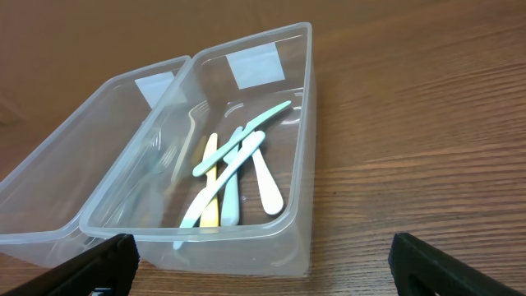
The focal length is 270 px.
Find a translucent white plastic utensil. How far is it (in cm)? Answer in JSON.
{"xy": [273, 202], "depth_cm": 28.0}
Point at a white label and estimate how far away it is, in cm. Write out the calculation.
Position in the image: (255, 62)
Edge pixels: (233, 72), (280, 60)
Size in pixels = sqrt((280 - 233)^2 + (72 - 60)^2) = 49 px
Physical size ≈ 7.9 cm
Depth = focal length * physical size / size in pixels = 270 * 7.9 / 49 = 43.5 cm
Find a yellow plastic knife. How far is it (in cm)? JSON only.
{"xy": [210, 213], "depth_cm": 29.7}
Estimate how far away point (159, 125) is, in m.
0.318
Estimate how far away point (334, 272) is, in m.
0.219
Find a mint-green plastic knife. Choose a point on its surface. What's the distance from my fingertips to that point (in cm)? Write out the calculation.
Where the fingertips would meet: pixel (260, 244), depth ≈ 9.5 cm
Mint-green plastic knife: pixel (207, 164), depth ≈ 35.7 cm
Ahead = object depth - fingertip depth = 35.7 - 9.5 = 26.2 cm
Right of the fingertips ≈ -7.1 cm
Down from the fingertips ≈ -1.2 cm
Straight-line distance = sqrt(ahead^2 + right^2 + down^2) = sqrt(26.2^2 + (-7.1)^2 + (-1.2)^2) = 27.2 cm
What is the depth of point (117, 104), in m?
0.486
